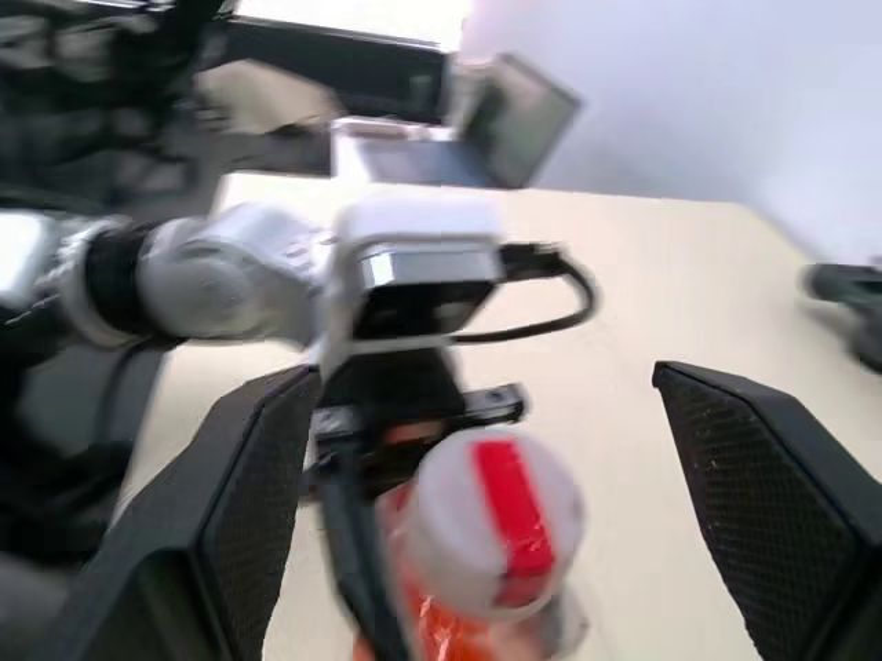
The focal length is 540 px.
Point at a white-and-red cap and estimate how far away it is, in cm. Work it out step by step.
Location: (494, 519)
Opposite edges: (412, 492), (573, 554)
Span in the image = √((573 − 412)² + (554 − 492)²) = 173 px
Actual span ≈ 3.7 cm
Distance = focal length × actual span / span in the image = 540 × 3.7 / 173 = 11.5 cm
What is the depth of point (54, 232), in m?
0.278
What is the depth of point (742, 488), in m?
0.076
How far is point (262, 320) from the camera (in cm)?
26.1
